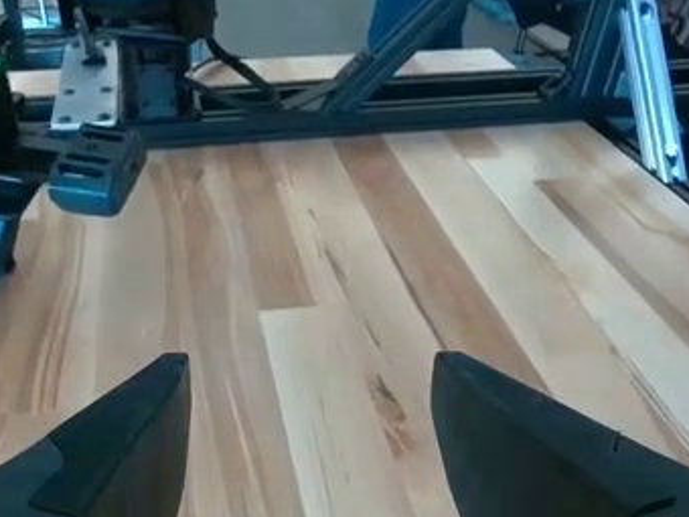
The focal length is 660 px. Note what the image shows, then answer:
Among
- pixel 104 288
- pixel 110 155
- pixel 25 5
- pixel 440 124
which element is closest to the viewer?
pixel 110 155

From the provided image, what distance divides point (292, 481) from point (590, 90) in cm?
44.5

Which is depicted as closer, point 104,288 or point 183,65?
point 104,288

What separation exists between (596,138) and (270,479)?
0.422 meters

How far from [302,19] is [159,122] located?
2939mm

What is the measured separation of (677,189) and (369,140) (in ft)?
0.746

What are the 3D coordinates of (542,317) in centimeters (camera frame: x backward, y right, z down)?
(-37.8, 10.7, 3.3)

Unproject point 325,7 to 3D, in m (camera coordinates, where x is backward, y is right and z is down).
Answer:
(-3.405, -0.110, -1.289)

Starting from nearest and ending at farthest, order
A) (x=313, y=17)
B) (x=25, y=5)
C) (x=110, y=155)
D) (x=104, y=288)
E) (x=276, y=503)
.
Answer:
(x=276, y=503) → (x=110, y=155) → (x=104, y=288) → (x=25, y=5) → (x=313, y=17)

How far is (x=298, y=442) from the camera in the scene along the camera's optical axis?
292 millimetres

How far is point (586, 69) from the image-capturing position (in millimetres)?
571

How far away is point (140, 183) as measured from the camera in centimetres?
46.1

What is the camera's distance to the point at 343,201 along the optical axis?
46.0 centimetres

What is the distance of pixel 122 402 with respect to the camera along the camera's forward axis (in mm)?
81

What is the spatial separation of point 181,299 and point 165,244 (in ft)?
0.181

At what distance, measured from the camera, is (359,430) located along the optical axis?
301mm

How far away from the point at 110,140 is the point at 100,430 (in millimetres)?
275

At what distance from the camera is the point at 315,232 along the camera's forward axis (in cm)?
42.7

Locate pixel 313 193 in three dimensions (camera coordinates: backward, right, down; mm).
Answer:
(-465, -24, -45)

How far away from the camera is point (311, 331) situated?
0.351 meters

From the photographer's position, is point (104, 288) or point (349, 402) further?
point (104, 288)

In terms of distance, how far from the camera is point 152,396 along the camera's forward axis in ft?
0.275

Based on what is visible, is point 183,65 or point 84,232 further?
point 183,65
